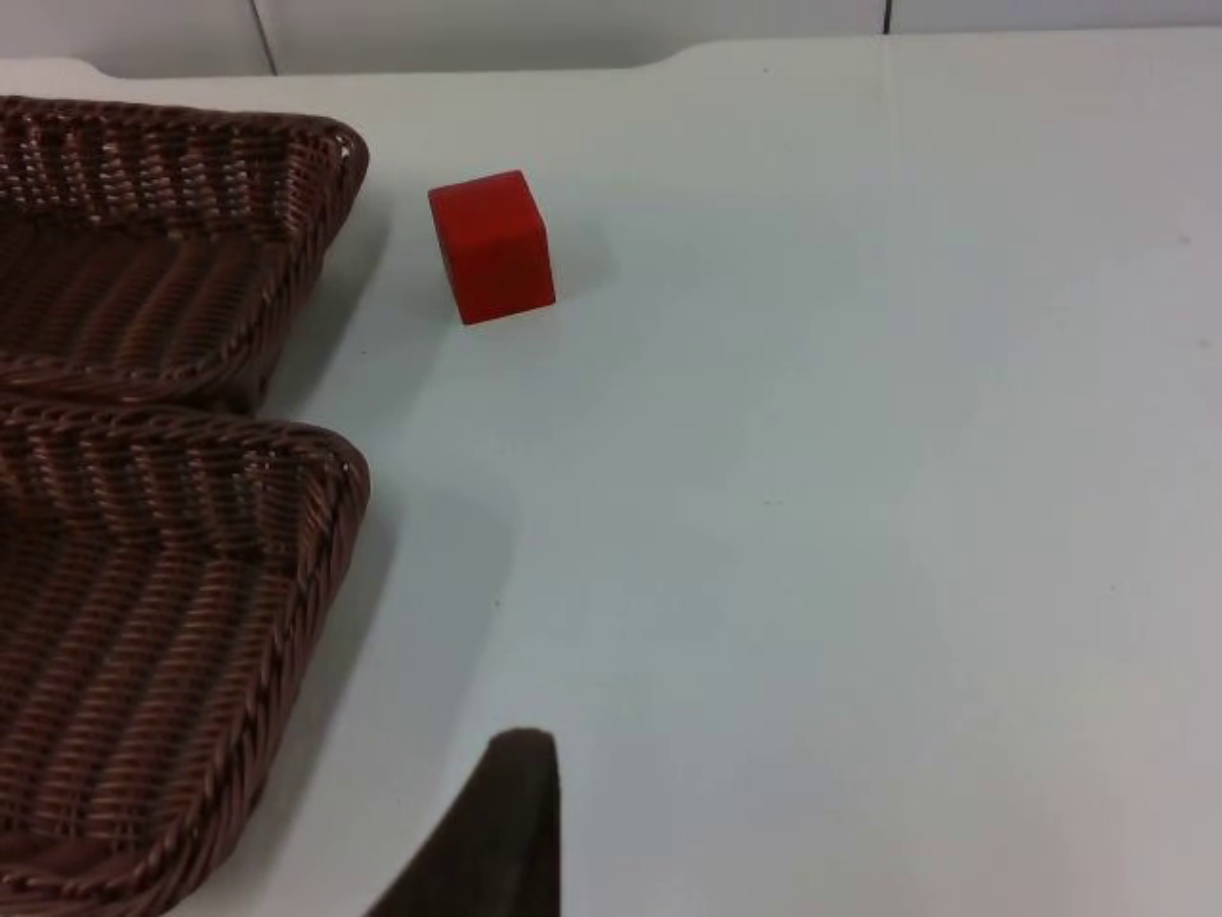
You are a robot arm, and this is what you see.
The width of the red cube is 5.1 cm.
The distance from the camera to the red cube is 55.3 cm.
